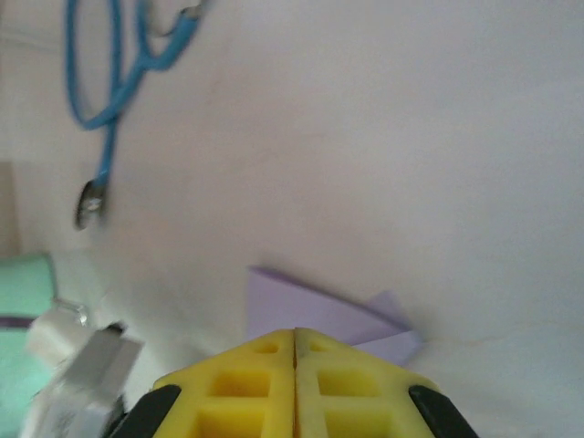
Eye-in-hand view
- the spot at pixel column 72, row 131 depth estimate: 37.8 centimeters
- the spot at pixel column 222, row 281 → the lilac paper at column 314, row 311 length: 7.1 centimeters
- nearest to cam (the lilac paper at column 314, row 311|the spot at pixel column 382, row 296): The spot at pixel column 382, row 296
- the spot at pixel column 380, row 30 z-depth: 13.2 centimeters
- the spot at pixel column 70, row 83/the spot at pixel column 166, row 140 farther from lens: The spot at pixel column 70, row 83
